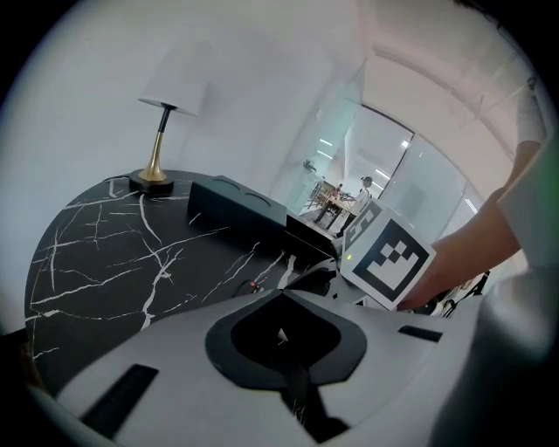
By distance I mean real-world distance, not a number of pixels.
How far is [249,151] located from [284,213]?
20.13 inches

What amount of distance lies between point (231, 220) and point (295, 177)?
44.59 inches

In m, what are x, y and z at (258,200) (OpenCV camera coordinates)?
(-0.061, -0.065, 0.357)

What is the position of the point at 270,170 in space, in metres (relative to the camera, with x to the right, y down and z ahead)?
(-0.072, -0.395, 0.931)

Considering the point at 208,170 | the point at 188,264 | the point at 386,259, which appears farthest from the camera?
the point at 208,170

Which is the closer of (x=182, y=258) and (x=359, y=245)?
(x=359, y=245)

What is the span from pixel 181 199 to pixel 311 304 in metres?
0.378

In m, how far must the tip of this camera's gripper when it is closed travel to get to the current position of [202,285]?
0.139

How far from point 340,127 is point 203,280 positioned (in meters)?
1.933

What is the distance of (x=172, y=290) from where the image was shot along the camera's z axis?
0.449 feet

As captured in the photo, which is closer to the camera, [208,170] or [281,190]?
[208,170]

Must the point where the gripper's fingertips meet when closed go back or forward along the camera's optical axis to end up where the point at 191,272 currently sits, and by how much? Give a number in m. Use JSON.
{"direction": "forward", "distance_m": 0.063}

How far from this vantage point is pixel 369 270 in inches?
3.57

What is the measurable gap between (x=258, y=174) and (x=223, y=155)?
32.2 cm

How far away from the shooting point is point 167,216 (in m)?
0.231

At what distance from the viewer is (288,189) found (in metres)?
1.318

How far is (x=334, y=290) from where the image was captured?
0.417ft

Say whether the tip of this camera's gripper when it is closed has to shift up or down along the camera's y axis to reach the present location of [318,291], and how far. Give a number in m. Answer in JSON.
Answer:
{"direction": "down", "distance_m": 0.048}

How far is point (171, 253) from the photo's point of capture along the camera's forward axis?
0.582 feet

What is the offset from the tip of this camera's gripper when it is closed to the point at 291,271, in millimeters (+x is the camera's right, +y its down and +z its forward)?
(16, 52, 167)

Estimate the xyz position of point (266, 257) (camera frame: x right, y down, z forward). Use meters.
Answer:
(-0.029, 0.073, 0.283)

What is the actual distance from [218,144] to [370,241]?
64.8cm

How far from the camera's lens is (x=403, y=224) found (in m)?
0.082

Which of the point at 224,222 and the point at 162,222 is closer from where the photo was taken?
the point at 162,222

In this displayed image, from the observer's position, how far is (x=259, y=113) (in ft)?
1.787

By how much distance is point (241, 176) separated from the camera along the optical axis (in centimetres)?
73.8

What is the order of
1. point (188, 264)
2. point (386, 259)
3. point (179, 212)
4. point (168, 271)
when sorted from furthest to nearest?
point (179, 212) → point (188, 264) → point (168, 271) → point (386, 259)
